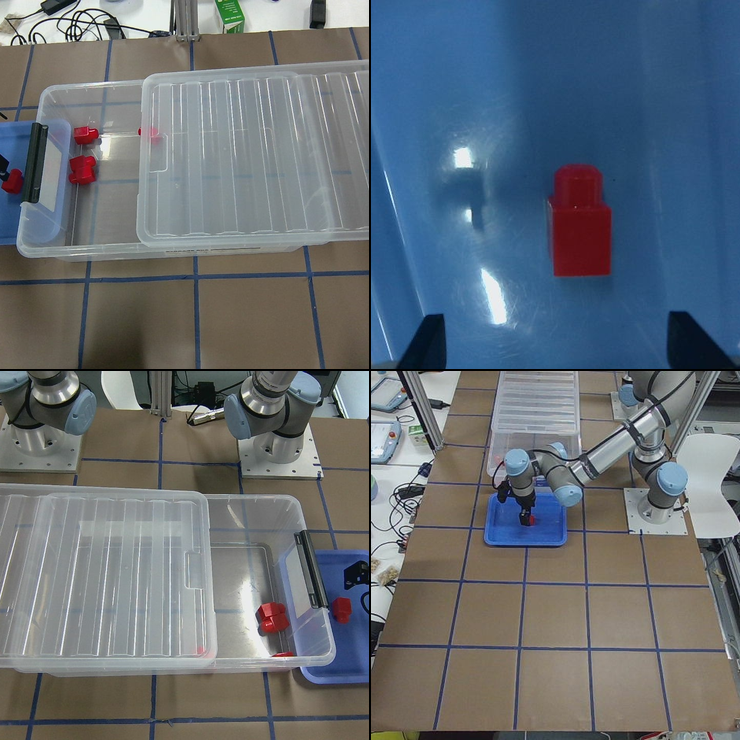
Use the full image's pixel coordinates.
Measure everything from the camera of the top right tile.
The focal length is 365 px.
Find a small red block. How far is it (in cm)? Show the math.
Pixel: (580, 224)
Opposite edges: (578, 164), (583, 275)
Span in the image = √((583 − 578)² + (275 − 164)²) = 111 px
Real span ≈ 6.1 cm
Depth = focal length × real span / span in the image = 365 × 6.1 / 111 = 20.1 cm
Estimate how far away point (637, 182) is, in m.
0.222
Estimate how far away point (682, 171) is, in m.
0.221
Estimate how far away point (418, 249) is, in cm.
22.4
